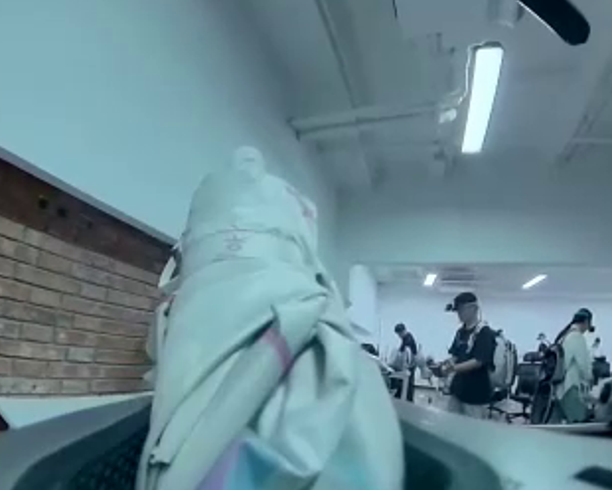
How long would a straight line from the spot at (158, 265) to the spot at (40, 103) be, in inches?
Close to 32.1 in.
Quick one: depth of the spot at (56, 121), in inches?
That's 25.2 in.
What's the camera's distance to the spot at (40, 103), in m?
The camera is 0.586 m from the spot at (40, 103).
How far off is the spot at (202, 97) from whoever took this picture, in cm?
Roughly 129.8 cm.
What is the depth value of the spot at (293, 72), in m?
2.302 m, roughly.
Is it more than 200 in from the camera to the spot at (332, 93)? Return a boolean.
false
